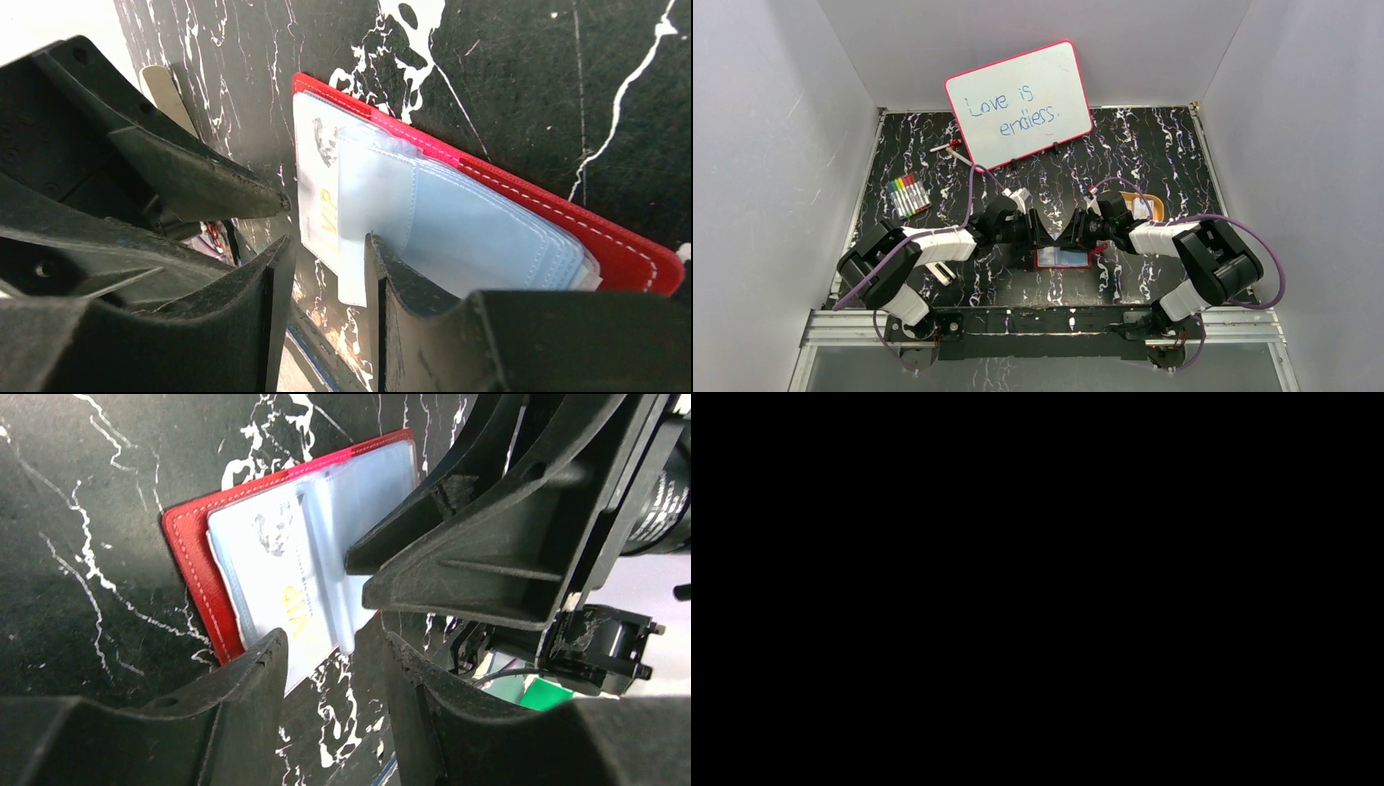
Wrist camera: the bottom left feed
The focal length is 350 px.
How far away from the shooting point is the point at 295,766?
0.213 meters

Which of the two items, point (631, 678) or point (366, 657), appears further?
point (631, 678)

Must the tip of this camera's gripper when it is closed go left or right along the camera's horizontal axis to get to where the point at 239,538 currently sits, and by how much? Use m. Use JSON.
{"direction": "left", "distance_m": 0.037}

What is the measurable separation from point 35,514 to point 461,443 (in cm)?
17.1

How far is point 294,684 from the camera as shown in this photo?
0.181 metres

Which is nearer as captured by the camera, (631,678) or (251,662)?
(251,662)

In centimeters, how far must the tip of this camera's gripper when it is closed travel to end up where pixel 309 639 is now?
3.6

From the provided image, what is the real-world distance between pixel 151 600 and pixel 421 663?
0.313 feet

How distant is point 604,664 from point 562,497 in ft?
0.882

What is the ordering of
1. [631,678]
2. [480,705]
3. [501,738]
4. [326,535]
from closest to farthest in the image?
[501,738] → [480,705] → [326,535] → [631,678]

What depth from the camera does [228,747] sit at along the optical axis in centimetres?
6.9

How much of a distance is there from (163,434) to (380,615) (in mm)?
170

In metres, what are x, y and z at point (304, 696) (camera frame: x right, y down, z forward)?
(-0.020, 0.059, 0.203)

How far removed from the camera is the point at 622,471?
12.3 cm

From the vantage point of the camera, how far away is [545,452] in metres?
0.125

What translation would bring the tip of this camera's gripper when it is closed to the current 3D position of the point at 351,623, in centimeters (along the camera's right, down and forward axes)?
(0.9, 0.0, 5.5)

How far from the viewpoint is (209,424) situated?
0.125 metres

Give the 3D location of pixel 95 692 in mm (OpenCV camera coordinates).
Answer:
(-83, 34, 118)

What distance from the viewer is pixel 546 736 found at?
0.037 metres

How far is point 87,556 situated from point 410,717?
10.6 cm

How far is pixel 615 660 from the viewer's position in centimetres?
32.3

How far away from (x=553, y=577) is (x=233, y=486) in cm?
13.3

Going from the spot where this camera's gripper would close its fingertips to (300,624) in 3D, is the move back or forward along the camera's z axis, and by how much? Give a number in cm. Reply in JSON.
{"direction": "forward", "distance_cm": 2.6}

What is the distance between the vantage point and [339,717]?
0.237 metres

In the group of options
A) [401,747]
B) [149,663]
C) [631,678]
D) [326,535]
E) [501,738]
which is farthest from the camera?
[631,678]

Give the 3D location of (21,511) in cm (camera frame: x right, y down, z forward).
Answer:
(-8.5, -2.2, 9.4)

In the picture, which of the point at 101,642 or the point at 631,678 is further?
the point at 631,678
